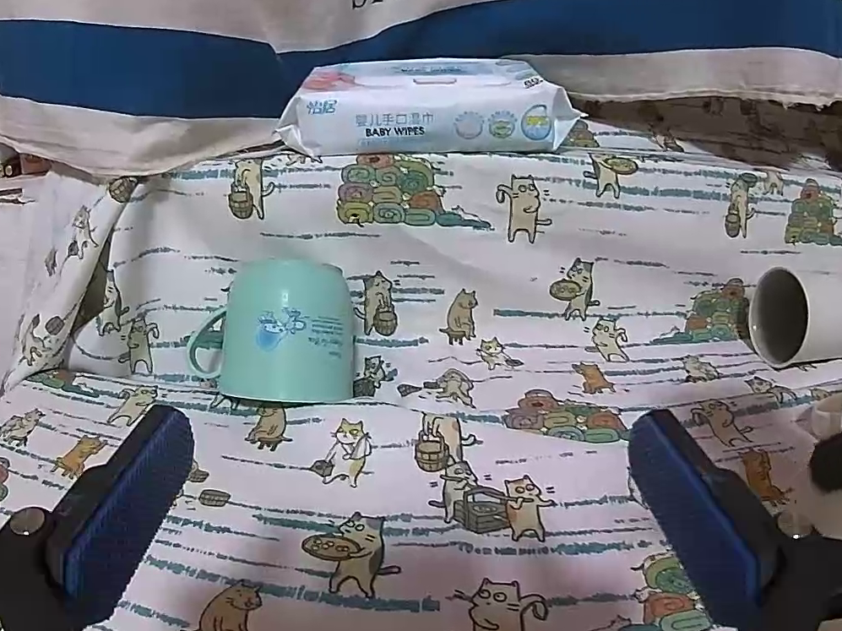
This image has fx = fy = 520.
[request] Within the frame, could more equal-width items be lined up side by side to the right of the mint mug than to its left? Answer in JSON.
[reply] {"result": "yes"}
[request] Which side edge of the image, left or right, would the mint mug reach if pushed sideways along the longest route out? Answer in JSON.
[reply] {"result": "right"}
